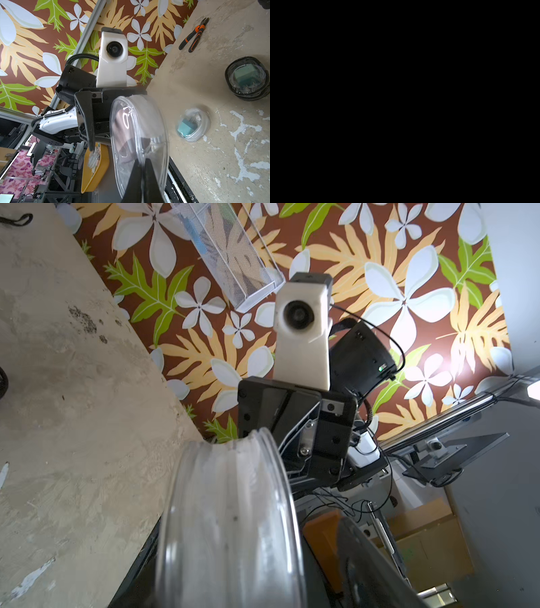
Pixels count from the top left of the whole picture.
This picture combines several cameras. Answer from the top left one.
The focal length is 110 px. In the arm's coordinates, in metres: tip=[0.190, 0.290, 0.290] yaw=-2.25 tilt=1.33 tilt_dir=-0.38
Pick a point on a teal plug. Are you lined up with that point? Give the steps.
Teal plug: pixel (185, 127)
Going straight down, the gripper lands at: (247, 192)
Error right in the image ≈ -0.076 m
Error up in the image ≈ 0.155 m
Image right, in the arm's axes = (cos(yaw), sin(yaw)) = (cos(-2.25), sin(-2.25)) = (-0.628, -0.778)
Image up, in the arm's axes = (-sin(yaw), cos(yaw)) = (0.778, -0.628)
Move = error right × image right + error up × image up = -0.076 × (-0.628, -0.778) + 0.155 × (0.778, -0.628) = (0.168, -0.038) m
Goal = tip + move = (0.190, 0.290) + (0.168, -0.038) = (0.358, 0.252) m
Distance to move = √(0.168² + (-0.038)²) = 0.172 m
Lined up (within 0.02 m)? 0.172 ≥ 0.02, so no
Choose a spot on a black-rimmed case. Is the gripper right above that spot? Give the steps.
Black-rimmed case: pixel (247, 79)
Going straight down, the gripper lands at: (247, 192)
Error right in the image ≈ 0.112 m
Error up in the image ≈ 0.197 m
Image right, in the arm's axes = (cos(yaw), sin(yaw)) = (cos(-2.25), sin(-2.25)) = (-0.628, -0.778)
Image up, in the arm's axes = (-sin(yaw), cos(yaw)) = (0.778, -0.628)
Move = error right × image right + error up × image up = 0.112 × (-0.628, -0.778) + 0.197 × (0.778, -0.628) = (0.083, -0.211) m
Goal = tip + move = (0.190, 0.290) + (0.083, -0.211) = (0.273, 0.079) m
Distance to move = √(0.083² + (-0.211)²) = 0.227 m
Lined up (within 0.02 m)? 0.227 ≥ 0.02, so no
